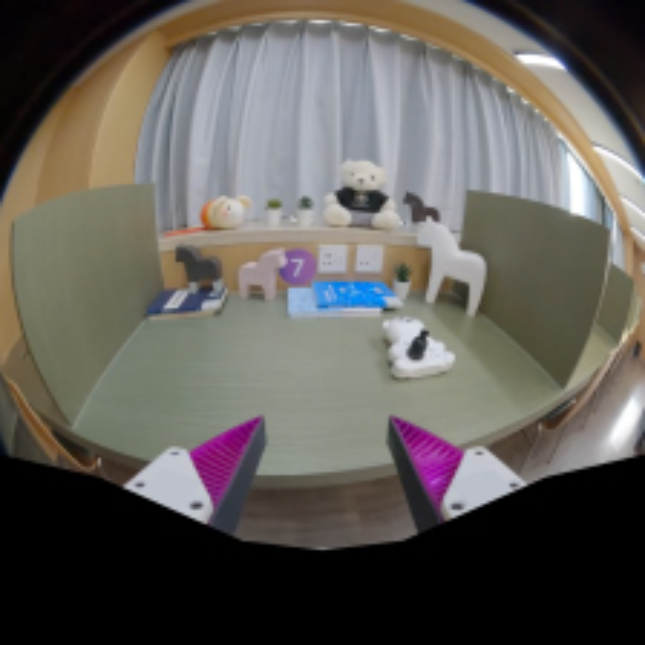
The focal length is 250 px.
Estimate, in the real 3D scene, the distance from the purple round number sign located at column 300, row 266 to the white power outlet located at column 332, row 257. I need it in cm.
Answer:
10.0 centimeters
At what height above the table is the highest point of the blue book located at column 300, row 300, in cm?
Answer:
2.1 centimeters
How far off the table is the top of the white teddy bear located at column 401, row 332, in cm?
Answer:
6.2 centimeters
